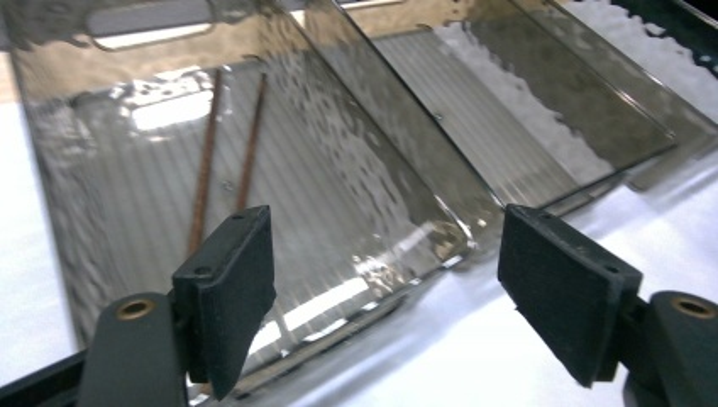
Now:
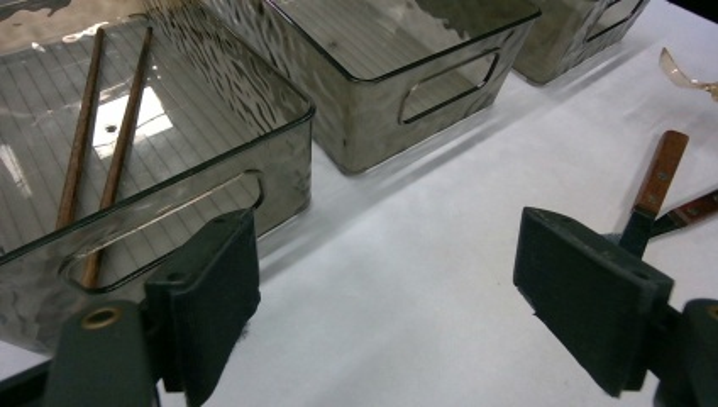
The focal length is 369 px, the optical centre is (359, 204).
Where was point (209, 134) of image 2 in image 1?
[320, 205]
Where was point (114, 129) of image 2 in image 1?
[230, 186]
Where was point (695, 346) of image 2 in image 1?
on the gripper
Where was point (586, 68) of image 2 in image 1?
[686, 176]
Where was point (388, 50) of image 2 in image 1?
[491, 129]
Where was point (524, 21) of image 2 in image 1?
[661, 152]
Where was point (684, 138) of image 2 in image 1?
out of view
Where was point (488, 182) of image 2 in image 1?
hidden
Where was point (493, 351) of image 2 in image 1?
out of view
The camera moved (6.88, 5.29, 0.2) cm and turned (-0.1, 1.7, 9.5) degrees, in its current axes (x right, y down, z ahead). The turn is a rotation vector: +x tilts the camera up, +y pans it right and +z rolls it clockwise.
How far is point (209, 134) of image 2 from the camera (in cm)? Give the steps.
In image 1: (320, 205)
Lens distortion: small
With the camera's turn undone = (320, 205) rotated by (0.1, -1.7, -9.5) degrees = (310, 212)
Parallax in x = 310 − 209 = 101 px
Pixels from centre = 310 − 359 = -49 px
Depth = (focal length × move right − pixels from centre × move ahead) / parallax = (369 × 6.88 − (-49) × 0.2) / 101 = (2538.72 − (-9.8)) / 101 = 2548.52 / 101 = 25.2 cm
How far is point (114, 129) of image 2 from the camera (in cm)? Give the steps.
In image 1: (230, 186)
Lens distortion: small
With the camera's turn undone = (230, 186) rotated by (0.1, -1.7, -9.5) degrees = (216, 208)
Parallax in x = 216 − 114 = 102 px
Pixels from centre = 216 − 359 = -143 px
Depth = (focal length × move right − pixels from centre × move ahead) / parallax = (369 × 6.88 − (-143) × 0.2) / 102 = (2538.72 − (-28.6)) / 102 = 2567.32 / 102 = 25.2 cm
